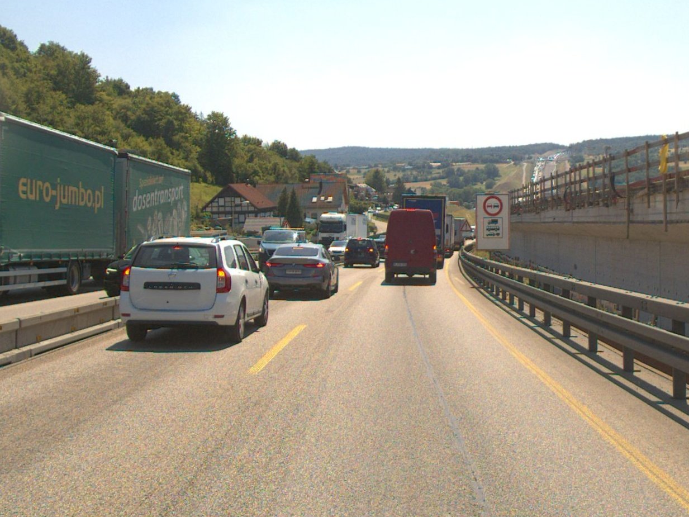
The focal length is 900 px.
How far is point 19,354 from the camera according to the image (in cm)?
1147

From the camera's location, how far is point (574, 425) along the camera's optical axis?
768cm

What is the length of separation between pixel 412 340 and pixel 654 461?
307 inches

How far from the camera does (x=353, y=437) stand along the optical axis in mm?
7321

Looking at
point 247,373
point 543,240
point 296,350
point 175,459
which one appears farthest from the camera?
point 543,240

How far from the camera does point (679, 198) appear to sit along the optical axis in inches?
915

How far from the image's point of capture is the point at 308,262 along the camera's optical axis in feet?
77.0

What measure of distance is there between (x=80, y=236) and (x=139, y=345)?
12.5m

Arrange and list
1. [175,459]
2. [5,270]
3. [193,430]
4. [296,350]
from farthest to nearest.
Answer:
[5,270] > [296,350] > [193,430] > [175,459]

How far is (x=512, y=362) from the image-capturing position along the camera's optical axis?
11681mm

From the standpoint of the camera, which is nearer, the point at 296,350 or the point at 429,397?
the point at 429,397

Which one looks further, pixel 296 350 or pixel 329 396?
pixel 296 350

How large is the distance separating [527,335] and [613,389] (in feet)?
18.2

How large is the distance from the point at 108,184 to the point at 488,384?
19.3 metres

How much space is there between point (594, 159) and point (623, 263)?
3991mm

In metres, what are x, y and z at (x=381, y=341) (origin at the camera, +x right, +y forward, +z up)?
(0.58, 14.06, -1.22)

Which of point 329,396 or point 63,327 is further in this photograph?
point 63,327

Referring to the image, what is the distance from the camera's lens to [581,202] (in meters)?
35.8

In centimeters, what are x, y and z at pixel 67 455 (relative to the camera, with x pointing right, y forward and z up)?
(-196, 659, -133)

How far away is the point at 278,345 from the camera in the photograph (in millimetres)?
13350

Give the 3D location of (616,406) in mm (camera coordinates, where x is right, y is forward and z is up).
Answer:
(2614, 8539, -1361)

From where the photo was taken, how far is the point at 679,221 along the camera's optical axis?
23619mm

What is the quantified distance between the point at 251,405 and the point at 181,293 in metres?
4.16
